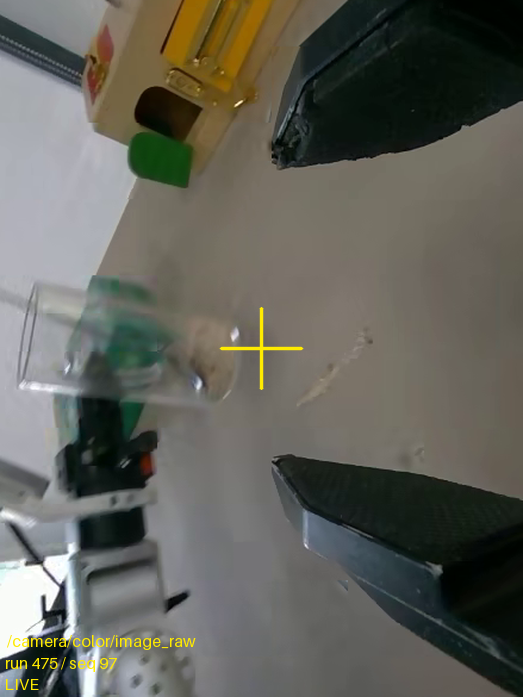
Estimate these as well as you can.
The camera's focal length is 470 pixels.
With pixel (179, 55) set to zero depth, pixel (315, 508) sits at -366 millimeters.
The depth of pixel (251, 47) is 459 millimeters.
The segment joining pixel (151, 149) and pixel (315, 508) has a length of 495 millimeters.
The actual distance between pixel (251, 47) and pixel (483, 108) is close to 462 millimeters.
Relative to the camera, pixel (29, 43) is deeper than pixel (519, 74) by 651 millimeters.
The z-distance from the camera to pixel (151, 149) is 493 millimeters.
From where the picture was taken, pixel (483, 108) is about 77 millimeters away.
